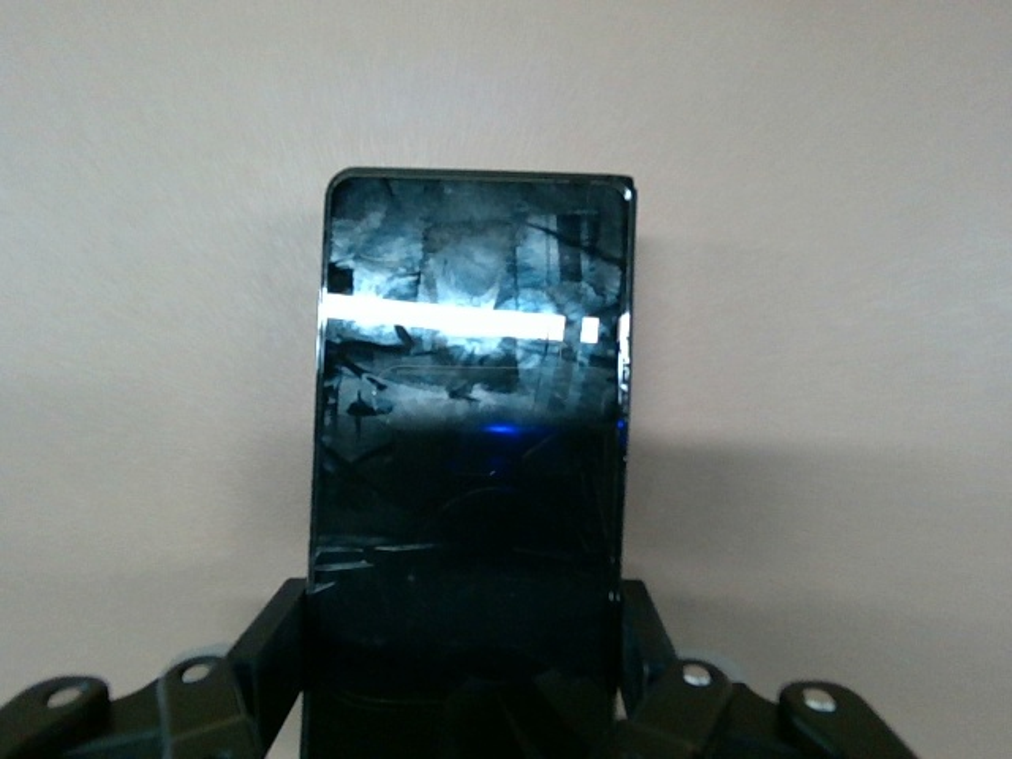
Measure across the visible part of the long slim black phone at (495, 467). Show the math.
True size ≈ 7.0 cm
Opposite edges: (316, 461), (624, 472)
Size in pixels = √((624 − 316)² + (472 − 461)²) = 308 px
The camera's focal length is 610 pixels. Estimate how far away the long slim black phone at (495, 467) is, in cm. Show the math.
Depth = focal length × true size ÷ size in pixels = 610 × 7.0 ÷ 308 = 13.9 cm
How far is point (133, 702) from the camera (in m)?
0.108
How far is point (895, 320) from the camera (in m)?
0.175
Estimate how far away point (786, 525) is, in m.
0.177
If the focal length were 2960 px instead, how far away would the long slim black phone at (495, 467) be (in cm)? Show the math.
Depth = focal length × true size ÷ size in pixels = 2960 × 7.0 ÷ 308 = 67.3 cm
